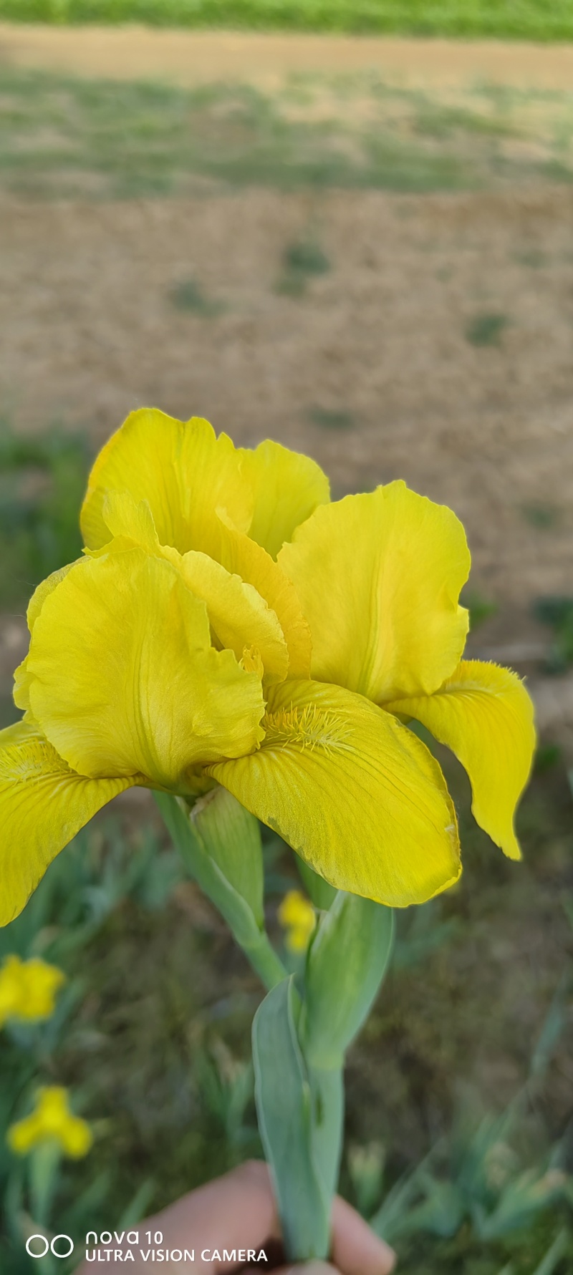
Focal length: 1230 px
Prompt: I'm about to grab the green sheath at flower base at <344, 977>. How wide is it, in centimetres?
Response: roughly 1.5cm

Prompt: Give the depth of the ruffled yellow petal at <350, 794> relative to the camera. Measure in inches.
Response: roughly 8.4in

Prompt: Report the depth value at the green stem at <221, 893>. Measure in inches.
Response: roughly 9.7in

